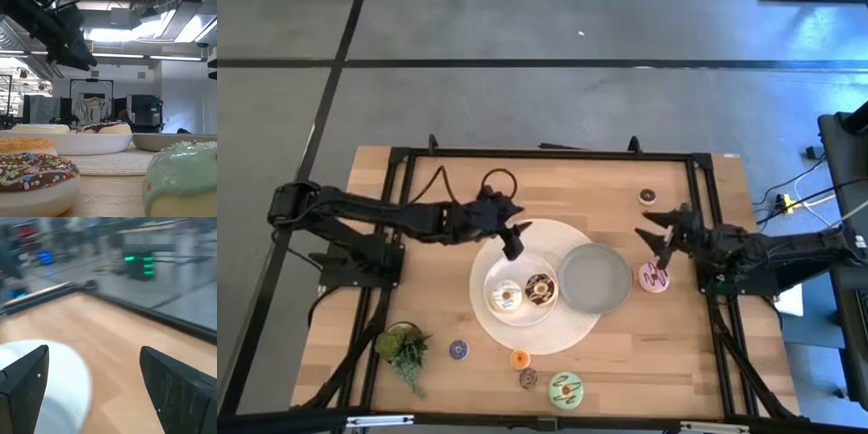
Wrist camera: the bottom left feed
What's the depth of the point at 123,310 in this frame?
0.57 m
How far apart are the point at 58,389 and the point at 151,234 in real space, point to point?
3.77 m
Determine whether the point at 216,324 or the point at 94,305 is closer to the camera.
the point at 94,305
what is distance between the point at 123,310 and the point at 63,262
4.58 m
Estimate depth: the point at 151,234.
3.58 m
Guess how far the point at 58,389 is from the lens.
0.32 m
